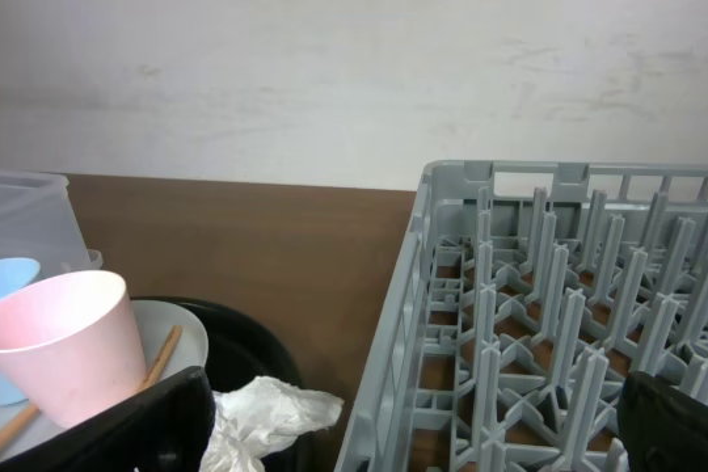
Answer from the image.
Input: How much do the fingers need to go left or right to get in line with the light-blue cup at (19, 269)? Measure in m. Leave out the unit. Positive means right.
Output: -0.287
Input: How far in front of the tool tip does the chopstick at (164, 353) sit along the gripper's axis, ignoring sideways offset? Measure in m. Leave out the unit.
Output: 0.191
Input: To get my fingers lined up with the chopstick at (164, 353), which way and how far do I move sideways? Measure in m. Leave out the unit. Positive means right.
Output: -0.197
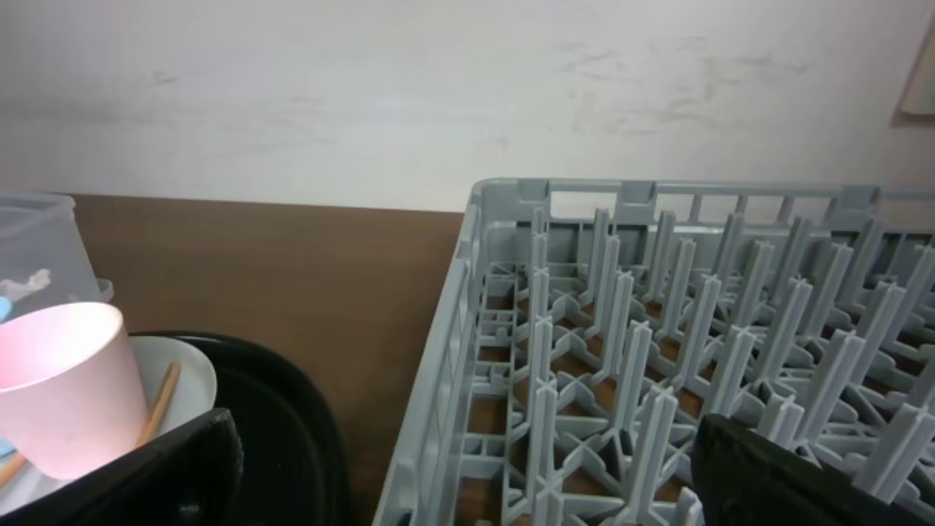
Input: How much do the fingers need to go left or right to get in line with the plate at (157, 351)? Measure in m. Leave out the unit. Positive means right.
Output: -0.239
Input: How far in front of the tool tip does the plate at (157, 351) sit along the gripper's axis, ignoring sideways offset? Measure in m. Leave out the unit.
Output: 0.229
Input: To get my fingers lined up with the chopstick at (157, 417), which way and how far do I move sideways? Measure in m. Leave out the unit. Use signs: + is right.
Output: -0.203
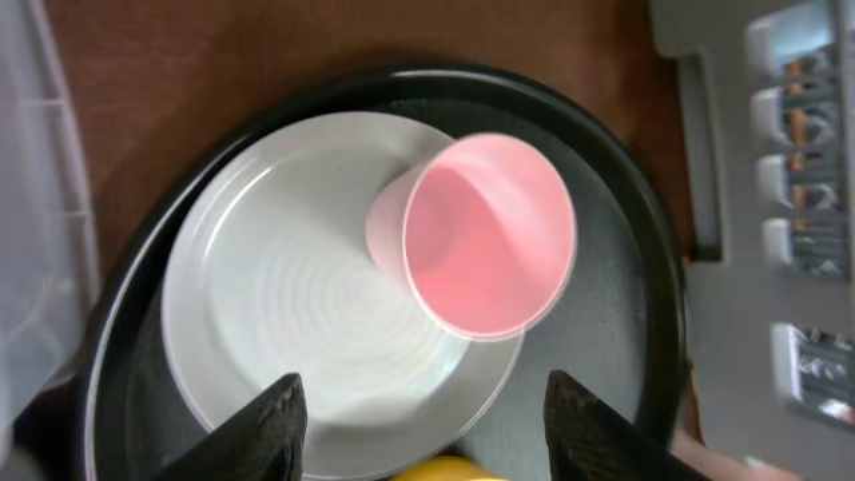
Input: How much do the fingers need to go left or right to get in line with the black tray at (607, 338)? Measure in m. Leave out the unit. Use signs: + is right.
Output: 0.127
Input: How far in front of the tool tip does the black tray at (607, 338) sit along the gripper's axis, ignoring sideways offset? Measure in m. Leave out the unit.
Output: 0.175
Input: To get my fingers lined up with the pink cup at (470, 229), which way and how far do I move sideways? Measure in m. Leave out the unit. Count right as positive.
Output: 0.022
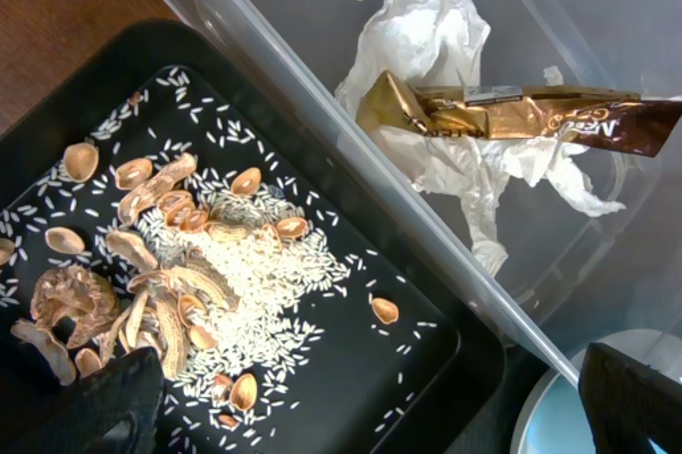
Input: How much do the fingers need to go left or right to get in line with the black tray at (346, 388)? Measure in m. Leave out the unit. Positive means right.
Output: -0.018
Input: How far in front of the tool tip does the black tray at (346, 388) sit along the gripper's axis, ignoring sideways offset? Measure in m. Leave out the unit.
Output: 0.125
